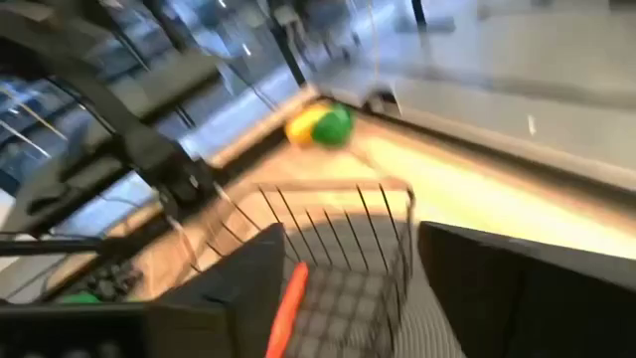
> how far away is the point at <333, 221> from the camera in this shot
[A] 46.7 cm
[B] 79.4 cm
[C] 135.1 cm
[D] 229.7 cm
A
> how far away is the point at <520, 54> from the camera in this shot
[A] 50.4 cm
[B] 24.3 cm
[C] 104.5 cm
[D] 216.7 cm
D
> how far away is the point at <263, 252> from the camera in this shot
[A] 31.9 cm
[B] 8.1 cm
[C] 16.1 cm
B
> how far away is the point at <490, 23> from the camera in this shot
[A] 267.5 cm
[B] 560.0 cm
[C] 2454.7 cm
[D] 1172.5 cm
A
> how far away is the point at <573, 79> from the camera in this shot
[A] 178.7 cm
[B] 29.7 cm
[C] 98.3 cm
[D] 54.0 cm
A
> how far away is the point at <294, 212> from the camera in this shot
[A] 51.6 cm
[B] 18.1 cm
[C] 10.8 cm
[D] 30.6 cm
A
